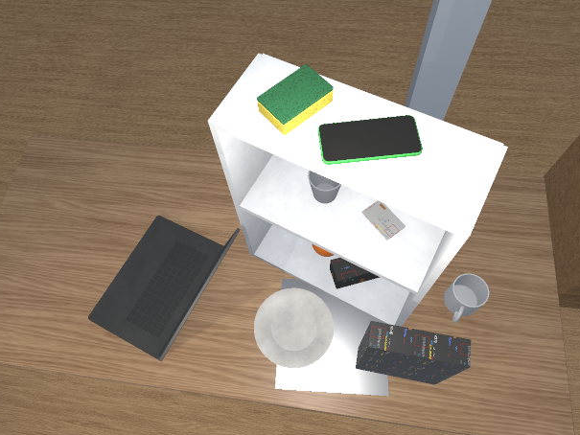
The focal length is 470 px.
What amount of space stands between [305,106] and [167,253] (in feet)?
2.526

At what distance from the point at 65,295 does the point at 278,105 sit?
93.9 cm

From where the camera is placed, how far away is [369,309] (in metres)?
1.273

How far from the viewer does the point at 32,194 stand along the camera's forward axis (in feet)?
4.890

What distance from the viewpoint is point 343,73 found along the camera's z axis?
9.139 ft

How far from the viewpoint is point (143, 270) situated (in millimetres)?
1349

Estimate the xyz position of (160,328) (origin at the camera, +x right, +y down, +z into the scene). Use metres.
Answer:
(-0.353, 0.301, 1.273)

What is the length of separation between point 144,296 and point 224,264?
24.1cm

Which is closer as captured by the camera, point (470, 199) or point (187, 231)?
point (470, 199)

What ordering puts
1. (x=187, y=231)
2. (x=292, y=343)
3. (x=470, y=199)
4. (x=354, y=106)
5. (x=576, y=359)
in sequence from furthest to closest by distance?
(x=576, y=359) > (x=187, y=231) > (x=292, y=343) > (x=354, y=106) > (x=470, y=199)

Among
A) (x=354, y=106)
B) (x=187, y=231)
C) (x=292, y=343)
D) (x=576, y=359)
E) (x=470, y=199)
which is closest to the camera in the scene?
(x=470, y=199)

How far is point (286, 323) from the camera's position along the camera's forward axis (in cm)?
127.4

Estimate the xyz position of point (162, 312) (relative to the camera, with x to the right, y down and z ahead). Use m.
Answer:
(-0.353, 0.263, 1.292)

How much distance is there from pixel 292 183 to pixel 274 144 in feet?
1.061

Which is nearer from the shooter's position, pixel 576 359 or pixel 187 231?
pixel 187 231

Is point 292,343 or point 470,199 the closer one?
point 470,199

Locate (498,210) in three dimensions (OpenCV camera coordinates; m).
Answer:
(0.607, -0.021, 1.402)

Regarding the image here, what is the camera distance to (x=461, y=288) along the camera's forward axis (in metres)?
1.300

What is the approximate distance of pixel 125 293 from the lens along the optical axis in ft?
4.333

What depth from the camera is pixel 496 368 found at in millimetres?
1213

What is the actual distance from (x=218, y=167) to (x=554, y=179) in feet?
5.129

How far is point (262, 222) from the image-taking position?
129.4 cm

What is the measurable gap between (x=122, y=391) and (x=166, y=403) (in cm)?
20.9
